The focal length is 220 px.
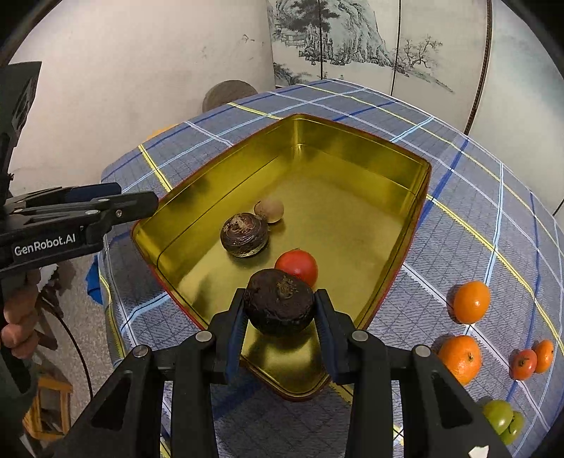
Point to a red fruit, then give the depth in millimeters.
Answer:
(297, 266), 143 millimeters

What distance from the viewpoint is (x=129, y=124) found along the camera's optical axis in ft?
3.402

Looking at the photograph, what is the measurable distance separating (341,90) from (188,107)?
4.120 feet

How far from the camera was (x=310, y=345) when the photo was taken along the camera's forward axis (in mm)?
137

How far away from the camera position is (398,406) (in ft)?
0.331

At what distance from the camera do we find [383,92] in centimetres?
85.3

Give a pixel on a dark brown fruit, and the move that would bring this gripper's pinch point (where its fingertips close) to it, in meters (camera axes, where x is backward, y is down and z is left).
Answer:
(244, 234), offset (-0.035, -0.040, 0.029)

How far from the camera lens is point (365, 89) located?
46.3 cm

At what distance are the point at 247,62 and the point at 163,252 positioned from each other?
171.6 centimetres

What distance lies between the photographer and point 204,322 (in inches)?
5.90

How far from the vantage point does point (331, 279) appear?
0.166 m

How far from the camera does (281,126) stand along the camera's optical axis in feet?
0.762

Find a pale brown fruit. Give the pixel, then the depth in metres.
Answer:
[270, 210], 0.184 metres

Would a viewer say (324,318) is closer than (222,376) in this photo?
No

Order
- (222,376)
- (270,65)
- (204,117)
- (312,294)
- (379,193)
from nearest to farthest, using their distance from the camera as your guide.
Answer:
(222,376) < (312,294) < (379,193) < (204,117) < (270,65)

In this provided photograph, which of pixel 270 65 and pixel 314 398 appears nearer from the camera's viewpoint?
pixel 314 398

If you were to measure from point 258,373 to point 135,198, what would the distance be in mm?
128

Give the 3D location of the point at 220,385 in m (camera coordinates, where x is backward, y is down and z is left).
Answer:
(-0.121, 0.102, 0.041)

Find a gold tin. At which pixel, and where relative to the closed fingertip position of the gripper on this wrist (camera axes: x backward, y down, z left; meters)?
(353,131), offset (-0.083, -0.157, -0.080)

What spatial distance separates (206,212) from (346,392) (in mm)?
204

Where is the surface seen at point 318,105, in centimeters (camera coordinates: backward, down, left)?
(-37.7, -27.3, -7.7)
